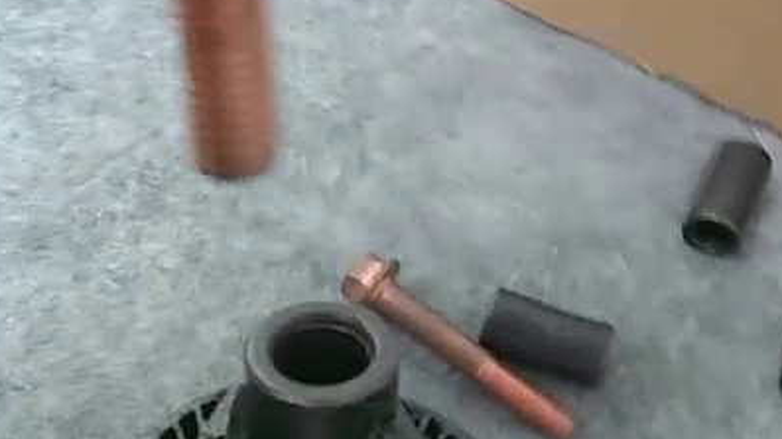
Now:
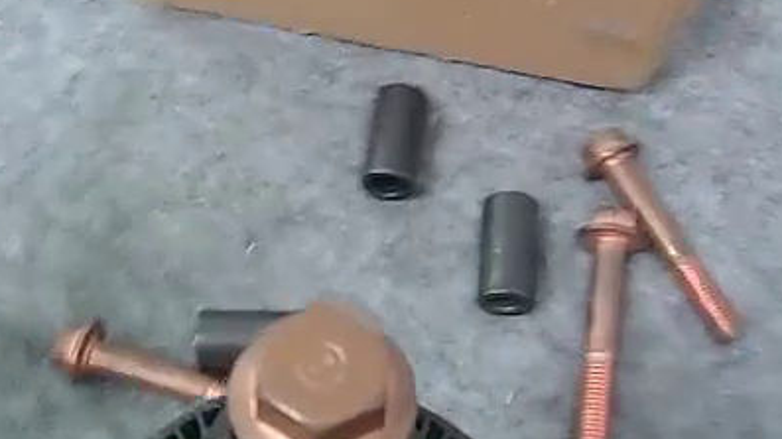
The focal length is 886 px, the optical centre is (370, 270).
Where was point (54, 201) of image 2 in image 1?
[377, 149]
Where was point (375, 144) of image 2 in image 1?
[707, 194]
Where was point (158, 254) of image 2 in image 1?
[461, 228]
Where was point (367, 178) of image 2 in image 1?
[690, 224]
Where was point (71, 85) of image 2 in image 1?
[419, 55]
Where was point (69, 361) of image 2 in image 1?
[365, 286]
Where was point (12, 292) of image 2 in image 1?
[316, 216]
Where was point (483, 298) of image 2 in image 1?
out of view
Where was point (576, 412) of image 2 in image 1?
out of view
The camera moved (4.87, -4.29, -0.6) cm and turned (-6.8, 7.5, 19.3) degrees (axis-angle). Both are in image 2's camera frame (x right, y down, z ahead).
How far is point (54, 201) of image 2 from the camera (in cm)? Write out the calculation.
Same point in image 1: (377, 149)
Lens distortion: small
Without the rotation = (377, 149) rotated by (6.8, -7.5, -19.3) degrees = (201, 64)
Shift in x = 201 - 54 = 147 px
Pixels from centre = 201 - 370 = -169 px
Depth = (focal length * move right - pixels from centre * move ahead) / shift = (886 * 4.87 - (-169) * (-0.6)) / 147 = (4314.82 - 101.4) / 147 = 4213.42 / 147 = 28.7 cm
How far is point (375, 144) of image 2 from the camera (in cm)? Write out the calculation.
Same point in image 1: (707, 194)
Lens distortion: small
Without the rotation = (707, 194) rotated by (6.8, -7.5, -19.3) degrees = (528, 6)
Shift in x = 528 - 375 = 153 px
Pixels from centre = 528 - 370 = 158 px
Depth = (focal length * move right - pixels from centre * move ahead) / shift = (886 * 4.87 - 158 * (-0.6)) / 153 = (4314.82 - (-94.8)) / 153 = 4409.62 / 153 = 28.8 cm
